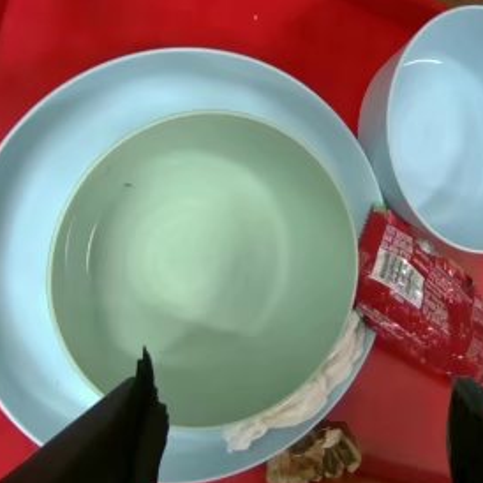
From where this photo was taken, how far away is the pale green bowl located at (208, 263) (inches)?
Approximately 10.4 inches.
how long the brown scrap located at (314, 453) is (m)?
I'd guess 0.043 metres.
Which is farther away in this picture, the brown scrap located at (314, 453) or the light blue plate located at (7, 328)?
The brown scrap, by depth.
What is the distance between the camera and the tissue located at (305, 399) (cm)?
It's about 25.3 centimetres away.
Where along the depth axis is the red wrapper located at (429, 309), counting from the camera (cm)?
The red wrapper located at (429, 309) sits about 28.2 centimetres away.
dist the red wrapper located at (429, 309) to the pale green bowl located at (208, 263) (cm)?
approx 11.0 centimetres
